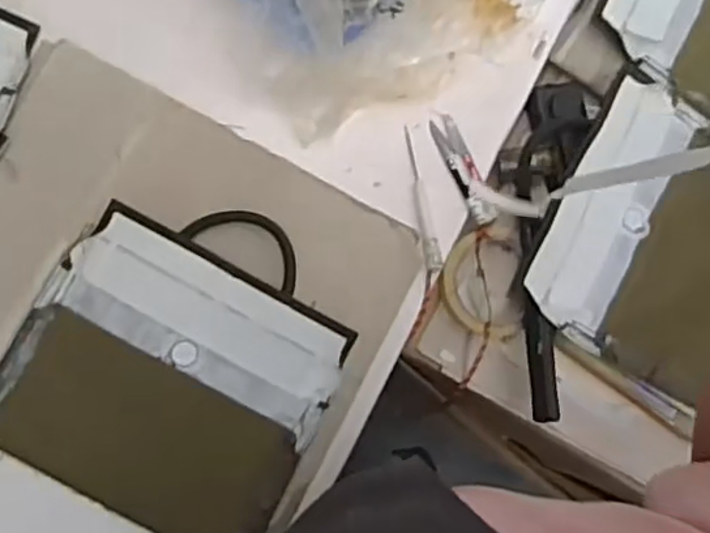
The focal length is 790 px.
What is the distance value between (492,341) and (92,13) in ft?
1.505

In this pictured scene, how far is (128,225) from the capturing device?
0.654 meters

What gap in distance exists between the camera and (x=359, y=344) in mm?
673

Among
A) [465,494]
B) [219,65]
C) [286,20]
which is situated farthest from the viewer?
[219,65]

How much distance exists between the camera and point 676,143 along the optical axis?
2.383 feet

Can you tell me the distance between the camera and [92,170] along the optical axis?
660 mm

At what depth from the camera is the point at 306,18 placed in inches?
23.93

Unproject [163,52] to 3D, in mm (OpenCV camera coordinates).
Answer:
(-168, -188, 693)

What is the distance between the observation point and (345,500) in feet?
1.448

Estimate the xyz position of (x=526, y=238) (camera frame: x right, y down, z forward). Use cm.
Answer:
(15.3, -2.5, 70.5)

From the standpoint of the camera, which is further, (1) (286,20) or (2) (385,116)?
(2) (385,116)

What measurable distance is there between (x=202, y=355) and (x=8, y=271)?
6.85 inches

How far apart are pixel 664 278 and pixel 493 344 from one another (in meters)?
0.160

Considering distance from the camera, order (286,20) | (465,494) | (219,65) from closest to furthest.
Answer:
(465,494) < (286,20) < (219,65)

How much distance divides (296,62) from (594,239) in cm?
30.2

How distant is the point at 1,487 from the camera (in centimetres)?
69.9

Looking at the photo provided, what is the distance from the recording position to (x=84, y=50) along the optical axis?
67.5cm

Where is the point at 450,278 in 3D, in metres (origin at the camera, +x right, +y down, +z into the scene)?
(0.085, 0.011, 0.701)

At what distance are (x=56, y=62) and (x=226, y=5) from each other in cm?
15.3

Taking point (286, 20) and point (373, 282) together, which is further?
point (373, 282)

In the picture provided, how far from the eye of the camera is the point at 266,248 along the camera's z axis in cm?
66.9

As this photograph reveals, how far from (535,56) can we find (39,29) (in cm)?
43.7

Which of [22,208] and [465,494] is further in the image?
[22,208]
